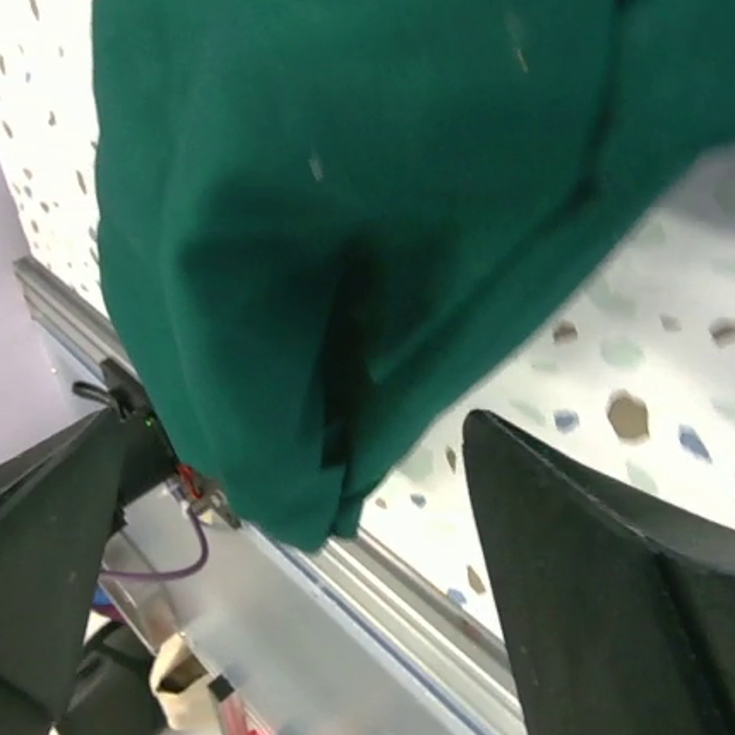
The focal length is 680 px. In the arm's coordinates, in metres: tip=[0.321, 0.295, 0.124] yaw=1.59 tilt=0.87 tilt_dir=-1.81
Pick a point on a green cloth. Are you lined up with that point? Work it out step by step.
Green cloth: pixel (389, 132)
Going straight down, the gripper lands at: (475, 307)
Error right in the image ≈ -0.003 m
Error up in the image ≈ 0.058 m
Image right, in the arm's axes = (cos(yaw), sin(yaw)) = (cos(1.59), sin(1.59)) = (-0.019, 1.000)
Image up, in the arm's axes = (-sin(yaw), cos(yaw)) = (-1.000, -0.019)
Move = error right * image right + error up * image up = -0.003 * (-0.019, 1.000) + 0.058 * (-1.000, -0.019) = (-0.058, -0.004) m
Goal = tip + move = (0.321, 0.295) + (-0.058, -0.004) = (0.263, 0.291) m
Distance to move = sqrt((-0.058)^2 + (-0.004)^2) = 0.058 m
Lined up (within 0.02 m)? 0.058 >= 0.02, so no
